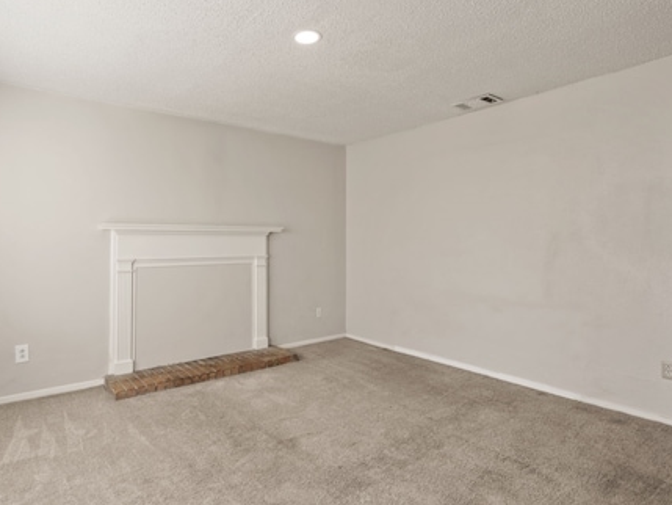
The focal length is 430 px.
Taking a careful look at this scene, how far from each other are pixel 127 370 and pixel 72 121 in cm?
209

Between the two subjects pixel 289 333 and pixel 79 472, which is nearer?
pixel 79 472

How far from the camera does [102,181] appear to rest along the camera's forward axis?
3.39 metres

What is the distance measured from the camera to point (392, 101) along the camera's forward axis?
145 inches

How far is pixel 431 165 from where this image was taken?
4426 mm

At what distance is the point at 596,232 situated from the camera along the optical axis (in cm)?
339

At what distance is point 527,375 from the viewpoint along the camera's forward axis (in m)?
3.80

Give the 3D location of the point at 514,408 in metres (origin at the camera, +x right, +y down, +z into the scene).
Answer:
(1.23, 1.09, 3.26)

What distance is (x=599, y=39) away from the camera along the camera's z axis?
2.66 m

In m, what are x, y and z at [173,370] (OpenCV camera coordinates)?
(-1.41, 1.01, 3.63)

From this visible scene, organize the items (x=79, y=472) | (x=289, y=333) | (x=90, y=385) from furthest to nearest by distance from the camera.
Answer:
(x=289, y=333), (x=90, y=385), (x=79, y=472)

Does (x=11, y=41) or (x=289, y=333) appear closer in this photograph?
(x=11, y=41)

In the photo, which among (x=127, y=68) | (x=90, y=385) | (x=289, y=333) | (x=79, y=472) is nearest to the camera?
(x=79, y=472)

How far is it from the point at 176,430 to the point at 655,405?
10.3ft

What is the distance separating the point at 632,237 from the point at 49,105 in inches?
172

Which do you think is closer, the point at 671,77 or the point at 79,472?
the point at 79,472

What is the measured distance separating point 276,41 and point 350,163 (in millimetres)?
2856

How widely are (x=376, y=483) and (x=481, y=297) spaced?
2.30 m

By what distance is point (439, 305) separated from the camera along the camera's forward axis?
4403 mm

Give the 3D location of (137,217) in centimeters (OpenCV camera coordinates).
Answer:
(-175, -31, 362)

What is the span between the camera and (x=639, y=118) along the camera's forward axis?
3.14m

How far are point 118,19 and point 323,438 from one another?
2.62 m

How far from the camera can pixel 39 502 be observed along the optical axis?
6.17 ft
